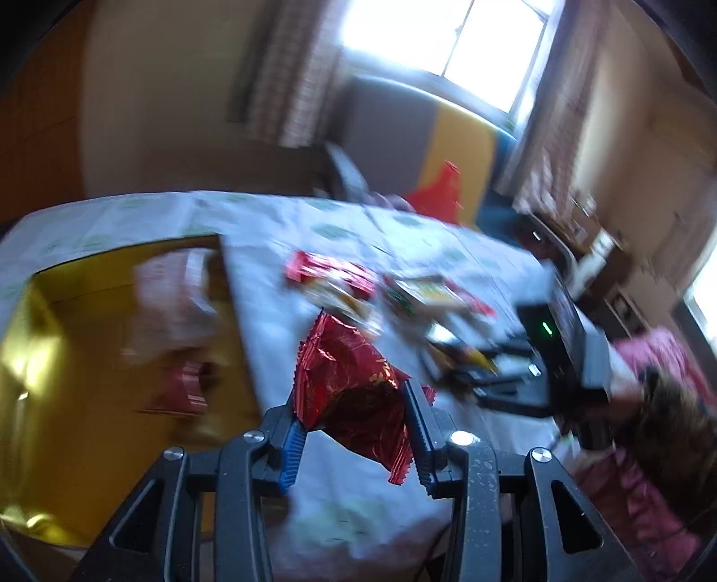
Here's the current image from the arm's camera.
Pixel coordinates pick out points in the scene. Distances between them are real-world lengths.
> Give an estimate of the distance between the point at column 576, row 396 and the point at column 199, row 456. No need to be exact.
Somewhere around 25cm.
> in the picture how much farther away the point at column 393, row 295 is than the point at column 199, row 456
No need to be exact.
by 27cm
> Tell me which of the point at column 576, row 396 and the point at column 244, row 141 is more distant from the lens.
Farther: the point at column 244, row 141
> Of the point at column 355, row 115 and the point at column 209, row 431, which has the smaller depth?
That's the point at column 209, row 431.
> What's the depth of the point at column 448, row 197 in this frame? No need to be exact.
Around 79cm.
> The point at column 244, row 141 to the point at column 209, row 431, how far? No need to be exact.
About 135cm, straight-line.
